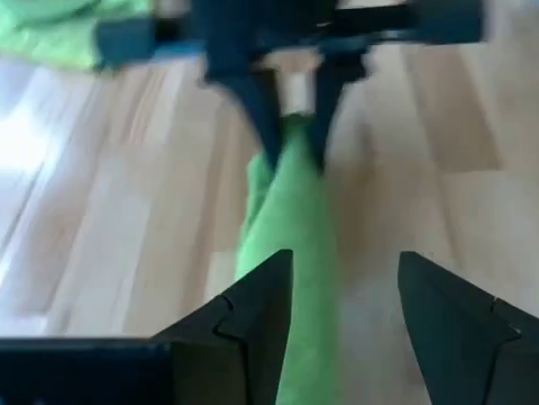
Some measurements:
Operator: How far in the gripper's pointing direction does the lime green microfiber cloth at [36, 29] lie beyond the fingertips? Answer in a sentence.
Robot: The forward offset of the lime green microfiber cloth at [36, 29] from the gripper's fingertips along the approach axis is 0.233 m.
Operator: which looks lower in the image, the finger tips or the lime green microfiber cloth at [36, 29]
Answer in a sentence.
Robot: In the image, the finger tips appear lower than the lime green microfiber cloth at [36, 29].
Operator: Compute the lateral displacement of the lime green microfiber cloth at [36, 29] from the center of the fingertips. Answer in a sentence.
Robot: The lateral shift required before the jaws line up with the lime green microfiber cloth at [36, 29] is 0.246 m to the left.
